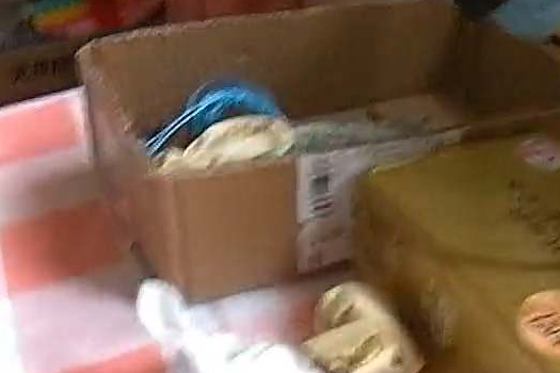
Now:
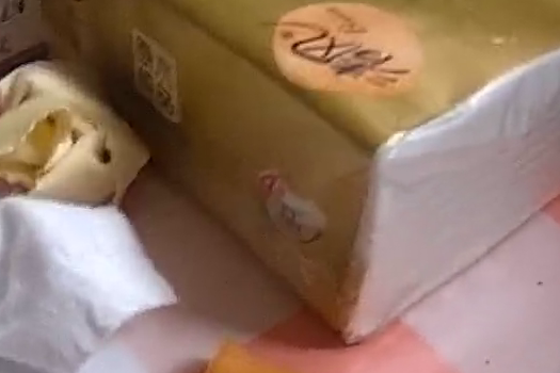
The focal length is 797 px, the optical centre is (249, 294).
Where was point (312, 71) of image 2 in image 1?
[538, 341]
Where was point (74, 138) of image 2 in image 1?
[381, 348]
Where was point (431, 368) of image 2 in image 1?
out of view
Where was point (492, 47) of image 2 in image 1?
out of view
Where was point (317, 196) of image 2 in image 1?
out of view
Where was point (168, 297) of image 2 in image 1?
out of view
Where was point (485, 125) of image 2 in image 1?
out of view
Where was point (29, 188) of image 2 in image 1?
out of view
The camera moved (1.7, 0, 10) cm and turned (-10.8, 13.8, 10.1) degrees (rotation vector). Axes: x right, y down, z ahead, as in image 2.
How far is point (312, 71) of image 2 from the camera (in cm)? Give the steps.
Same point in image 1: (538, 341)
Lens distortion: too large to triangulate
Depth ≈ 14.3 cm
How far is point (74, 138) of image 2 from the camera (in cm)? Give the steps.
Same point in image 1: (381, 348)
Lens distortion: too large to triangulate
Depth ≈ 17.5 cm
